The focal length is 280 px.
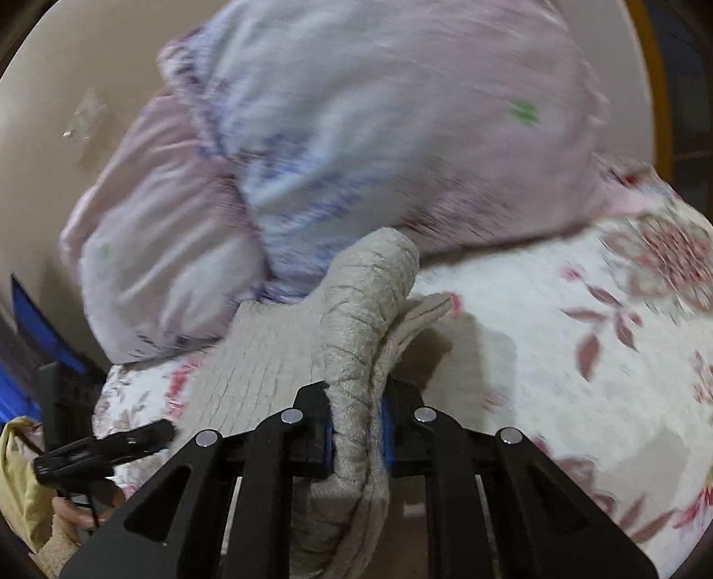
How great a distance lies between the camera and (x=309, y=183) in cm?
23.9

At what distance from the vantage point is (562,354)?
0.504 ft

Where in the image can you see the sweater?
(359, 323)

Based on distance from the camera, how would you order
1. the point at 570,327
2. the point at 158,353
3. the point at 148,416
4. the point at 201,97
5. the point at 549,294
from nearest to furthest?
the point at 570,327, the point at 549,294, the point at 201,97, the point at 148,416, the point at 158,353

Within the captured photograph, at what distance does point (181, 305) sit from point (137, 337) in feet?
0.490

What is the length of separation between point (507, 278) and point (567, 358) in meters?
0.097

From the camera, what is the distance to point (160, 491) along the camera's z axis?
43 millimetres

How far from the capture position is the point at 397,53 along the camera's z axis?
6.28 inches

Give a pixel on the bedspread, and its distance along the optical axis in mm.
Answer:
(586, 359), 140 mm

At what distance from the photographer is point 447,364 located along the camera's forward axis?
194 mm

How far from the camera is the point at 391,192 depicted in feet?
0.751

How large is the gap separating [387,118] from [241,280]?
0.786ft

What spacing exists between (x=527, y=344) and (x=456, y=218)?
0.125m

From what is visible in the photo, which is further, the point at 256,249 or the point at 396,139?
the point at 256,249

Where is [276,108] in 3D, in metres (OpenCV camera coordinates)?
(-0.073, -0.165, 0.208)

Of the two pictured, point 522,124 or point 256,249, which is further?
point 256,249

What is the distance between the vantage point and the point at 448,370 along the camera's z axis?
19.0 centimetres

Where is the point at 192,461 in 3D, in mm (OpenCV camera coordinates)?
(-44, 46, 55)

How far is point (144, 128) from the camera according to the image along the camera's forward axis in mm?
227
